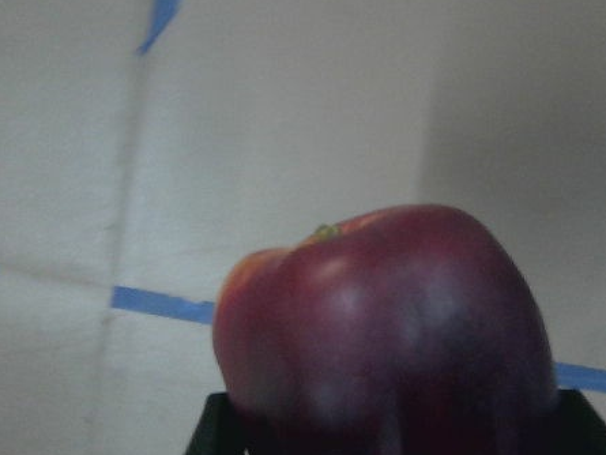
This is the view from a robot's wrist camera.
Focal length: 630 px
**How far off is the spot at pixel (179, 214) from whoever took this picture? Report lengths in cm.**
25.9

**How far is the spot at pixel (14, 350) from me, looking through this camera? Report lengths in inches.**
11.2

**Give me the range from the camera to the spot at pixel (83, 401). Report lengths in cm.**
28.5

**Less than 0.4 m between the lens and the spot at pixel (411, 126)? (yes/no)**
Yes

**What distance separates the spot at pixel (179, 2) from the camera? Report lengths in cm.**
23.9

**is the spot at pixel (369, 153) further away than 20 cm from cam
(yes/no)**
Yes

